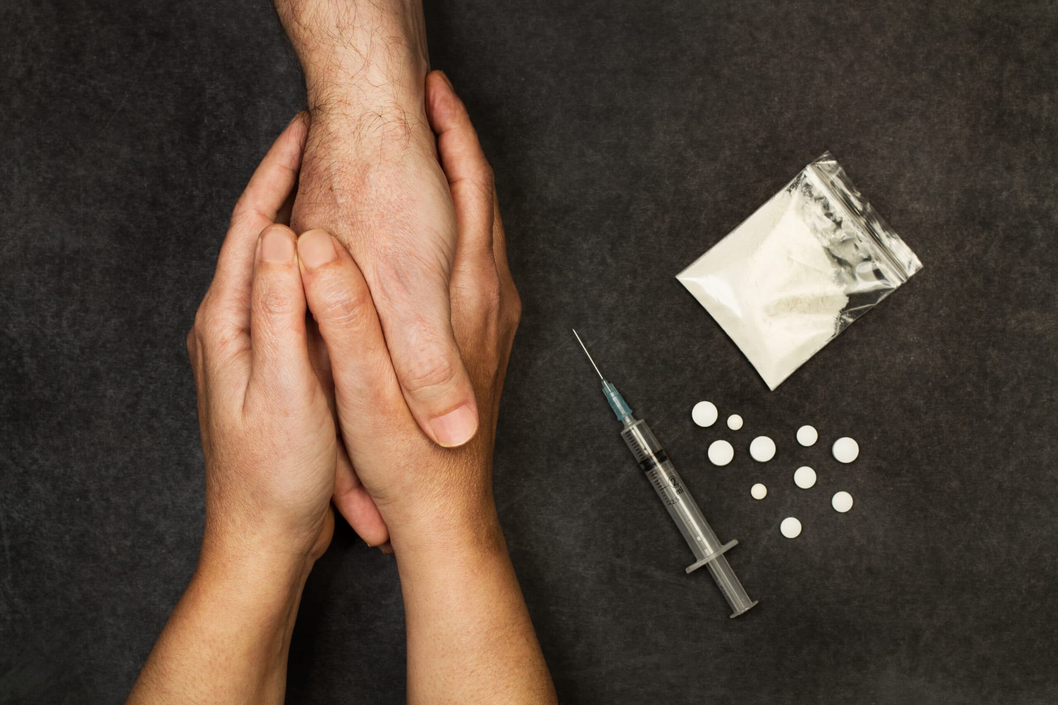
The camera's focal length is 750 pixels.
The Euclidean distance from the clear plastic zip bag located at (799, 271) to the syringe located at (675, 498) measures 105 millimetres.
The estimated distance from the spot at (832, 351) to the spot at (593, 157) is 126 millimetres.
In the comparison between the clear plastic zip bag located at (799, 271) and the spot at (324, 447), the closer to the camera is the spot at (324, 447).
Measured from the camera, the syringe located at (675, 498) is 301 millimetres away.
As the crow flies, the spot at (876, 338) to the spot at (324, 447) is 221 millimetres.
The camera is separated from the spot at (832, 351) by 307 millimetres.
